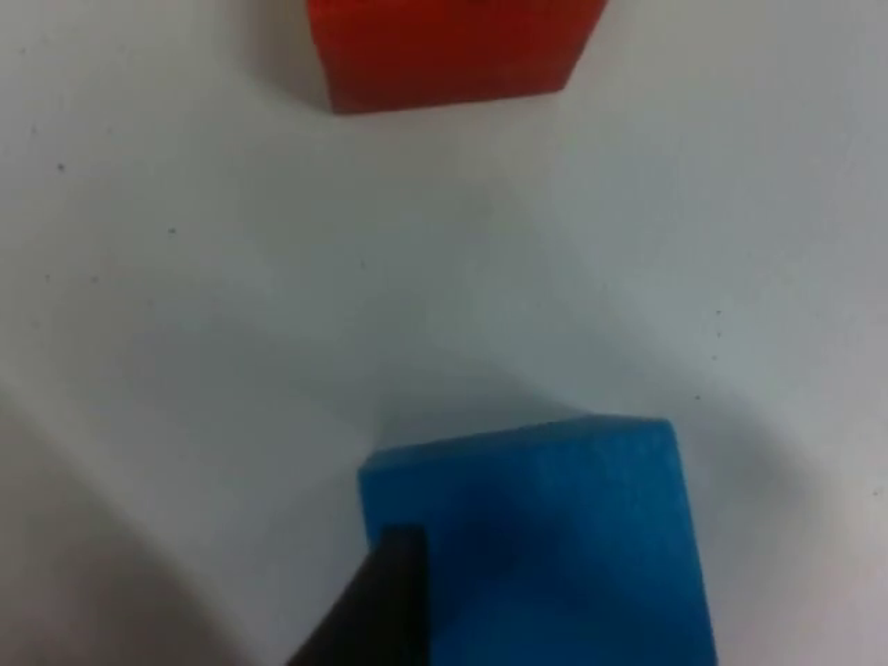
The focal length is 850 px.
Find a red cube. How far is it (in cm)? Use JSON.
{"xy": [444, 49], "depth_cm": 15.0}
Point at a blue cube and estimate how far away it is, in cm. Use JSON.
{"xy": [557, 533], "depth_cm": 12.0}
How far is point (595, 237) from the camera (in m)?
0.174
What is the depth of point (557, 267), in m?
0.174
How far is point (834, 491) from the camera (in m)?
0.173
